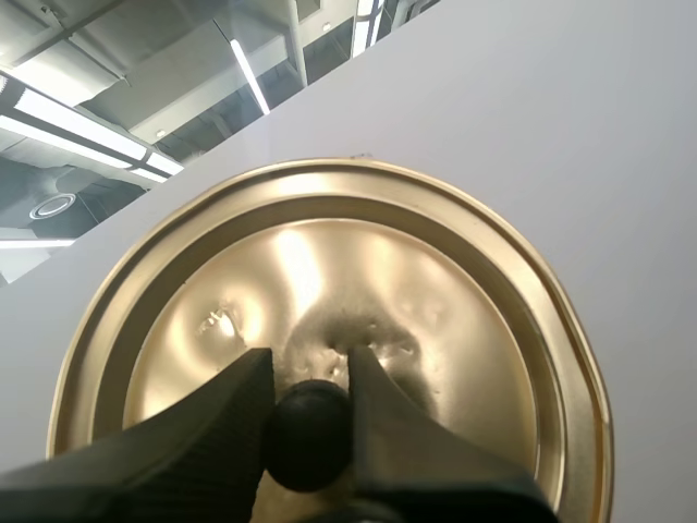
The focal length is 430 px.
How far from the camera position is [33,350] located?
1.048 ft

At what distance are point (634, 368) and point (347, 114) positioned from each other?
290 millimetres

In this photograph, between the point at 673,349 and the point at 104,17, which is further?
the point at 104,17

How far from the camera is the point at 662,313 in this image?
0.296m

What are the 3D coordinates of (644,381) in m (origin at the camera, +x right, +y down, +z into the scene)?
(0.195, 0.082, 0.284)

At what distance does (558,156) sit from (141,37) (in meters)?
1.832

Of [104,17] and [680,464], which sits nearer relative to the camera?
[680,464]

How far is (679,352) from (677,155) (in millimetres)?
153

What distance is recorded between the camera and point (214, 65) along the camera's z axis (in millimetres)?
1663

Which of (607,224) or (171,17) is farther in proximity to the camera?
(171,17)

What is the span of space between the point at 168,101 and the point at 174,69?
0.150 m

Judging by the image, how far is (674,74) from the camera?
34.8 centimetres

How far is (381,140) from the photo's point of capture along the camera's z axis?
0.354m

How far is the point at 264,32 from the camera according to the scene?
1.643 meters

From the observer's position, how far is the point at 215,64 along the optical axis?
1.663 metres

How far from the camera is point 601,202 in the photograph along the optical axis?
32.3 cm

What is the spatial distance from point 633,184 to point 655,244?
50mm

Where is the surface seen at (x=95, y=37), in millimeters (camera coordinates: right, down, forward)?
(-1025, -876, 1646)

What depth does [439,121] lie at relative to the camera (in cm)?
35.5

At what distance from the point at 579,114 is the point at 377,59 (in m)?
0.180

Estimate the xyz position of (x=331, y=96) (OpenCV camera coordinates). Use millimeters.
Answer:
(-22, -144, 371)

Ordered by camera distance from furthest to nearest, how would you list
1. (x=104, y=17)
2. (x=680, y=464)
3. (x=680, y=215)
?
(x=104, y=17) → (x=680, y=215) → (x=680, y=464)

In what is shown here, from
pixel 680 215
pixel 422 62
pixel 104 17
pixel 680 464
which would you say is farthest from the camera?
pixel 104 17
